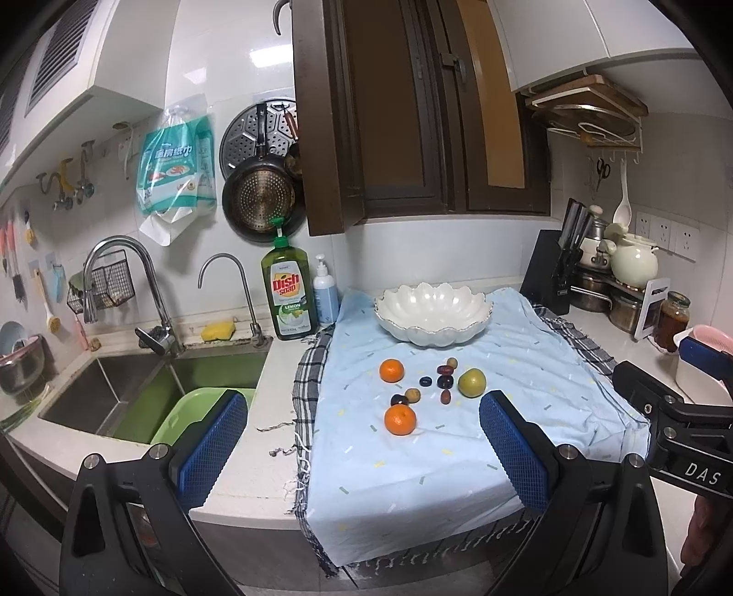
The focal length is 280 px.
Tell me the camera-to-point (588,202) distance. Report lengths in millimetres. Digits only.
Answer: 666
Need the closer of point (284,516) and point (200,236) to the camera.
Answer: point (284,516)
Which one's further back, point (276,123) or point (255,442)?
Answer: point (276,123)
